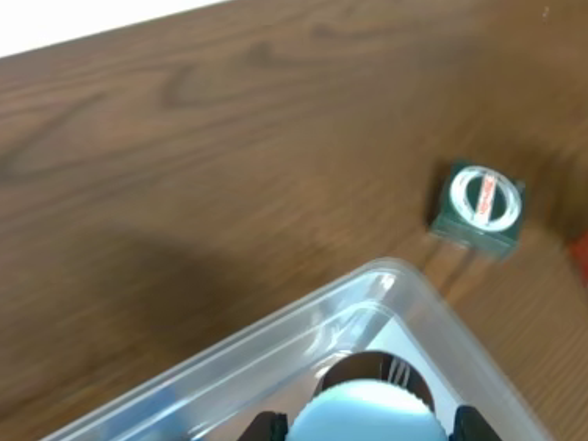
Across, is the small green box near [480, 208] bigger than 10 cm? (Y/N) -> N
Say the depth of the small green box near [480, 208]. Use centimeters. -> Maybe 38.0 cm.
